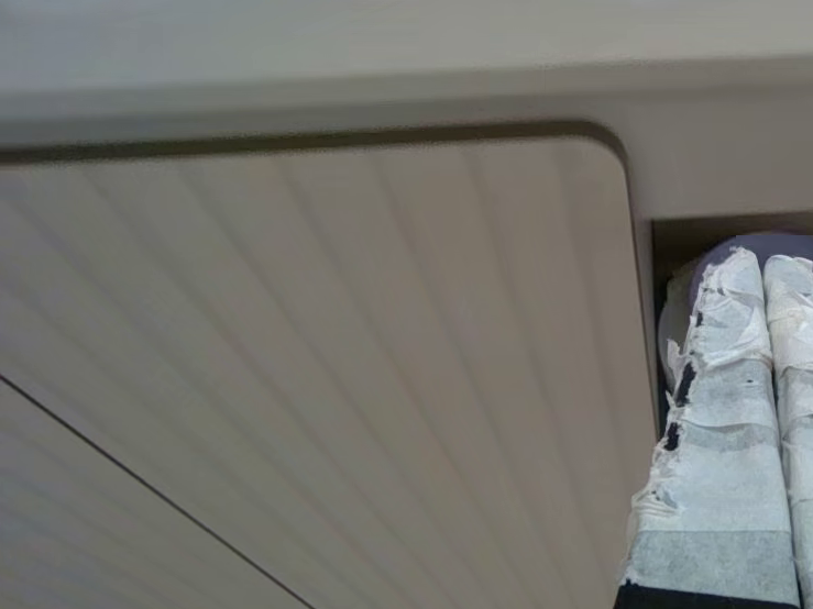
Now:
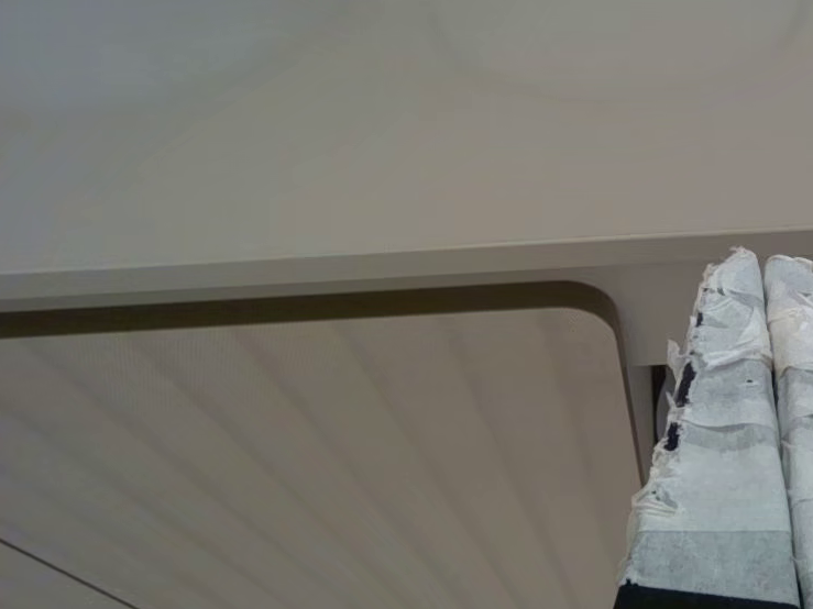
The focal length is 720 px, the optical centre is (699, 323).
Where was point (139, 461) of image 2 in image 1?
[177, 318]
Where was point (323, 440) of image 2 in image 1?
[351, 294]
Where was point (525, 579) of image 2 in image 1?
[535, 468]
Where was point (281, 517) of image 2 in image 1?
[306, 388]
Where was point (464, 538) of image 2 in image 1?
[479, 414]
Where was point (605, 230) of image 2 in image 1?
[618, 59]
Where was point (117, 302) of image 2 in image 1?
[166, 138]
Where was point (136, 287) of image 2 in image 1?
[187, 115]
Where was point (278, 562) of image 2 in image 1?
[301, 444]
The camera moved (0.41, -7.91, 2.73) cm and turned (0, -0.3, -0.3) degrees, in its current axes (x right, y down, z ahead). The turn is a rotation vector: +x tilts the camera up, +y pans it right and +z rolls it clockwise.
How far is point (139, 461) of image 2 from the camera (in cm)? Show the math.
Same point in image 1: (177, 318)
Lens distortion: small
Without the rotation = (177, 318) rotated by (0, 0.3, 0.3) degrees = (183, 315)
Shift in y = 315 - 461 = -146 px
Pixels from centre = 315 - 323 = -8 px
Depth = (focal length * move down - pixels from centre * move ahead) / shift = (720 * (-7.91) - (-8) * 2.73) / (-146) = (-5695.2 - (-21.84)) / (-146) = -5673.36 / (-146) = 38.9 cm
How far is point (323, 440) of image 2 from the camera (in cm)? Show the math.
Same point in image 1: (351, 294)
Lens distortion: small
Without the rotation = (351, 294) rotated by (0, 0.3, 0.3) degrees = (356, 292)
Shift in y = 292 - 440 = -148 px
Pixels from centre = 292 - 323 = -31 px
Depth = (focal length * move down - pixels from centre * move ahead) / shift = (720 * (-7.91) - (-31) * 2.73) / (-148) = (-5695.2 - (-84.63)) / (-148) = -5610.57 / (-148) = 37.9 cm
